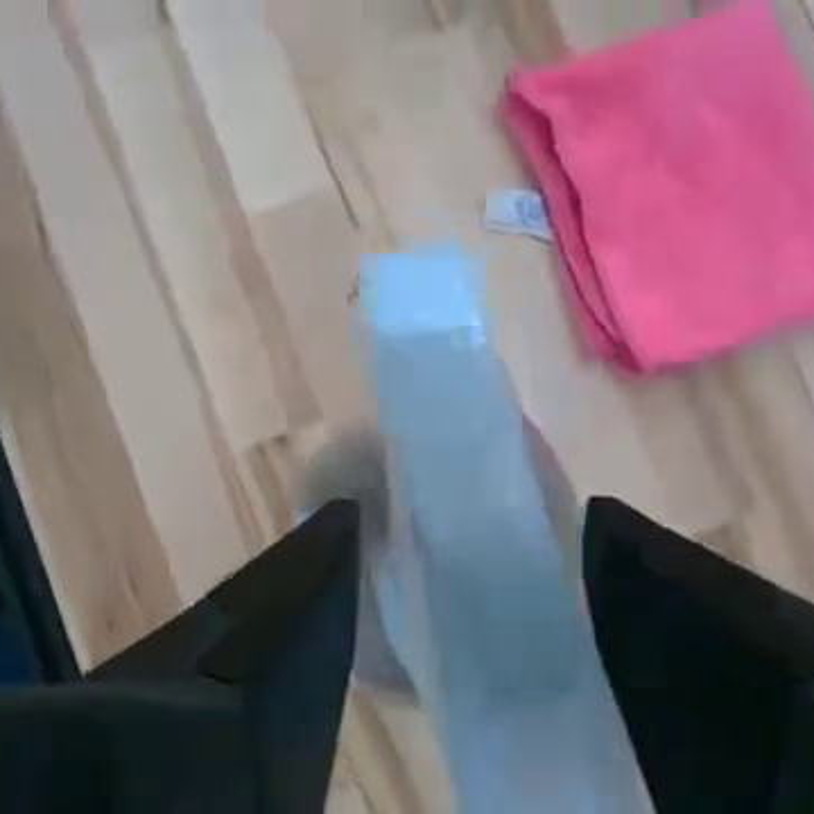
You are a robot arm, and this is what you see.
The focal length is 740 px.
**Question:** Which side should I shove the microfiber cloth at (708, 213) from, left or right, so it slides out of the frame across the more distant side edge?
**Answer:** right

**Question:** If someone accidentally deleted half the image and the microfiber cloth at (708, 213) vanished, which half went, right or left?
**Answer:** right

